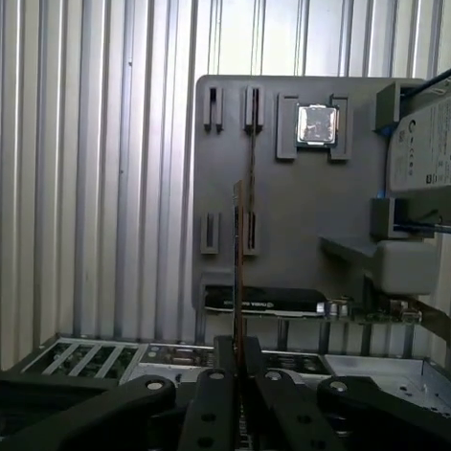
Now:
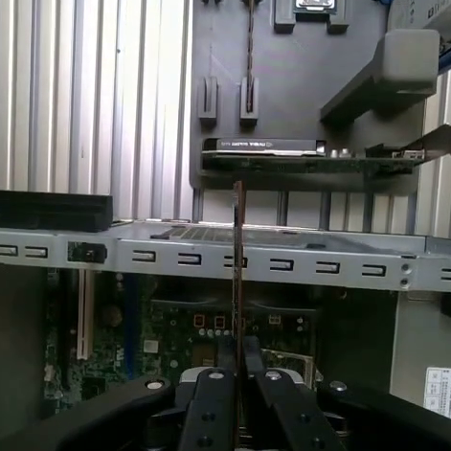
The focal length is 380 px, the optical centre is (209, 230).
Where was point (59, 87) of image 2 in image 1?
[63, 209]
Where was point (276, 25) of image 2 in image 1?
[277, 158]
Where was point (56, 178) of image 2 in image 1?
[62, 299]
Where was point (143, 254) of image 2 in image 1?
out of view
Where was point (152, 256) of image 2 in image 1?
out of view
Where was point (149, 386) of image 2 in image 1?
on the gripper
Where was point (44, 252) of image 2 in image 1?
out of view
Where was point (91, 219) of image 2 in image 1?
hidden
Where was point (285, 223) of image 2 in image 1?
[285, 344]
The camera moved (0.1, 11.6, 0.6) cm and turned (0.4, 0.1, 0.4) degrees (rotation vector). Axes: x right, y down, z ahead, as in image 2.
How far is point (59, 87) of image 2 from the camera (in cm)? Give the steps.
In image 1: (63, 209)
Lens distortion: small
Corrected for the turn = (63, 209) rotated by (-0.4, -0.1, -0.4) degrees = (62, 213)
Shift in y = 213 − 87 = 126 px
Pixels from centre = 213 − 230 = -17 px
Depth = (focal length × move down − pixels from centre × move ahead) ÷ shift = (380 × 11.6 − (-17) × 0.6) ÷ 126 = (4408 − (-10.2)) ÷ 126 = 4418.2 ÷ 126 = 35.1 cm
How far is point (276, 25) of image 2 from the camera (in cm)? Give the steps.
In image 1: (277, 158)
Lens distortion: small
Corrected for the turn = (277, 158) rotated by (-0.4, -0.1, -0.4) degrees = (276, 160)
Shift in y = 160 − 25 = 135 px
Pixels from centre = 160 − 230 = -70 px
Depth = (focal length × move down − pixels from centre × move ahead) ÷ shift = (380 × 11.6 − (-70) × 0.6) ÷ 135 = (4408 − (-42)) ÷ 135 = 4450 ÷ 135 = 33.0 cm
